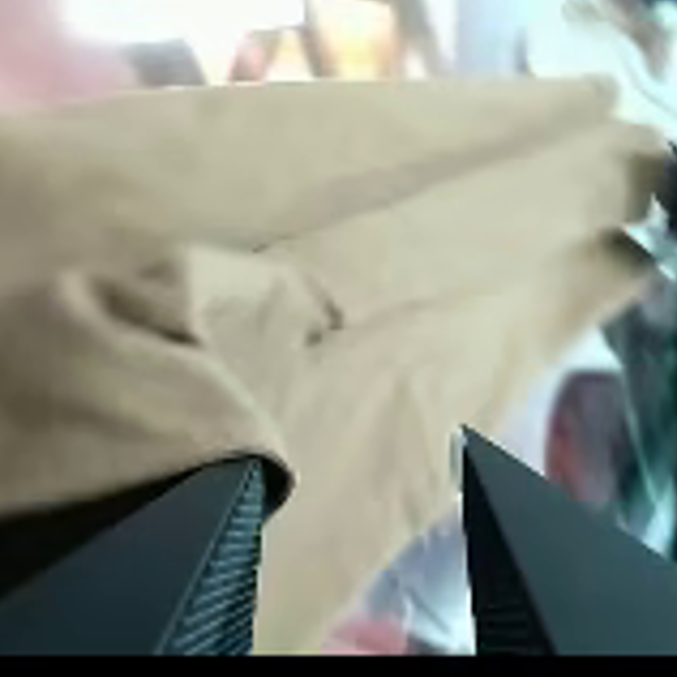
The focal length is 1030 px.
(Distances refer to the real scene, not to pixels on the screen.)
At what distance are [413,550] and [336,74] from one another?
0.21 metres

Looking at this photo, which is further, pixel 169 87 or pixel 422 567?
pixel 422 567

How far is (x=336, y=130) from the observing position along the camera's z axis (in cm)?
39.2

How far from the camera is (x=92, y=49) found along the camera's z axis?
29.0cm

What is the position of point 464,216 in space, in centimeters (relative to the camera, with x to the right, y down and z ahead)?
(5.8, -5.6, 46.8)

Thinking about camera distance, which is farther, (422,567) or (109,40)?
(422,567)

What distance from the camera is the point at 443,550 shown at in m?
0.48

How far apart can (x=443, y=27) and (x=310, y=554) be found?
0.850 ft

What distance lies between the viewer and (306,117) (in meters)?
0.38

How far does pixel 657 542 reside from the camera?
847 mm

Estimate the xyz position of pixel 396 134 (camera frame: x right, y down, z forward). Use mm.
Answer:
(24, -85, 428)

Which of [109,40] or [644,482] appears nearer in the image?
[109,40]

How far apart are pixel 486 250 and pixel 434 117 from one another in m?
0.07

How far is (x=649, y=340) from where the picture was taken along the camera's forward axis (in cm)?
81.8

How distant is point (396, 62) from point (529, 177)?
0.361 feet

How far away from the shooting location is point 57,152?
279 mm

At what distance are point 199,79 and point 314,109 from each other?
6.1 cm

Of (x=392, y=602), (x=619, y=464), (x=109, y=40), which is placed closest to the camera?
(x=109, y=40)

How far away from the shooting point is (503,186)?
0.50 m

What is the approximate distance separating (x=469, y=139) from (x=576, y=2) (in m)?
0.24

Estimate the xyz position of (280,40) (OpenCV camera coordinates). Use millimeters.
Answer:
(-21, -108, 370)

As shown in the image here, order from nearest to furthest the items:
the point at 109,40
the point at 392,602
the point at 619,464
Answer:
the point at 109,40, the point at 392,602, the point at 619,464

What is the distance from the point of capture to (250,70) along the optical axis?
1.165 ft
